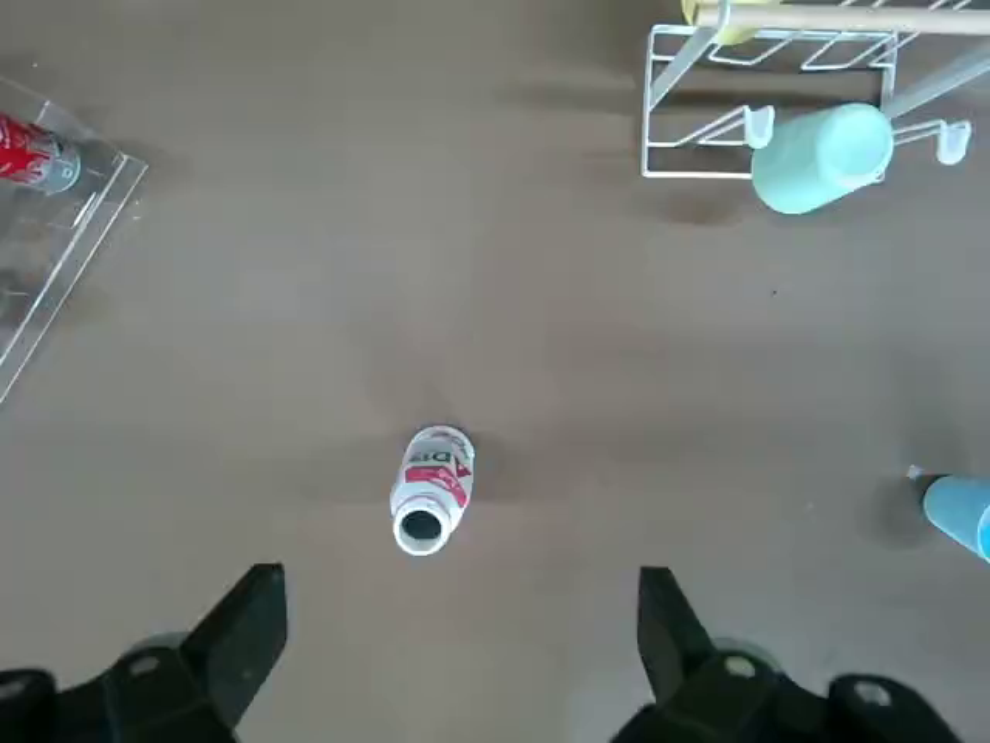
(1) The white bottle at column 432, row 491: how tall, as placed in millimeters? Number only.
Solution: 190
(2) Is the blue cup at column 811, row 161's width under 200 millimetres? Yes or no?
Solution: yes
